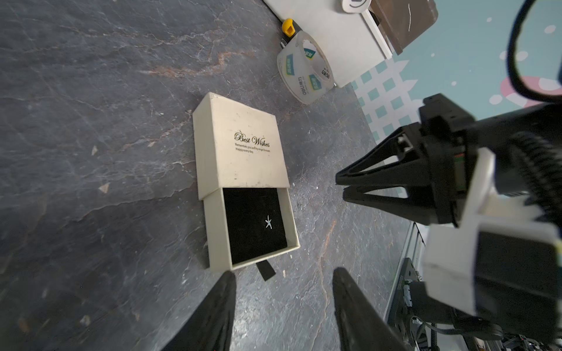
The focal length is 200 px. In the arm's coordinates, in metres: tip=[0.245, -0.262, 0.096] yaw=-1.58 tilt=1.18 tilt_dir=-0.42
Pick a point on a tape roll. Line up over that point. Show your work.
Tape roll: pixel (305, 71)
Spot straight below the gripper: (205, 287)
Offset right in the picture ≈ 0.085 m
Offset up in the picture ≈ 0.283 m
Picture right, in the arm's axes = (cos(yaw), sin(yaw)) = (cos(-1.58), sin(-1.58)) = (-0.009, -1.000)
Picture up, in the arm's axes = (-sin(yaw), cos(yaw)) = (1.000, -0.009)
Move = offset right * picture right + offset up * picture up = 0.085 * (-0.009, -1.000) + 0.283 * (1.000, -0.009) = (0.282, -0.088) m
Goal = tip + move = (0.245, -0.262) + (0.282, -0.088) = (0.527, -0.350) m
Distance to move = sqrt(0.282^2 + (-0.088)^2) = 0.295 m
Already lined up (within 0.02 m)? 0.295 >= 0.02, so no
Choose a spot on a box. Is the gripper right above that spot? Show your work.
Box: pixel (243, 179)
Spot straight below the gripper: (205, 287)
Offset right in the picture ≈ -0.001 m
Offset up in the picture ≈ 0.071 m
Picture right, in the arm's axes = (cos(yaw), sin(yaw)) = (cos(-1.58), sin(-1.58)) = (-0.009, -1.000)
Picture up, in the arm's axes = (-sin(yaw), cos(yaw)) = (1.000, -0.009)
Move = offset right * picture right + offset up * picture up = -0.001 * (-0.009, -1.000) + 0.071 * (1.000, -0.009) = (0.071, 0.000) m
Goal = tip + move = (0.245, -0.262) + (0.071, 0.000) = (0.316, -0.262) m
Distance to move = sqrt(0.071^2 + 0.000^2) = 0.071 m
Lined up (within 0.02 m)? 0.071 >= 0.02, so no
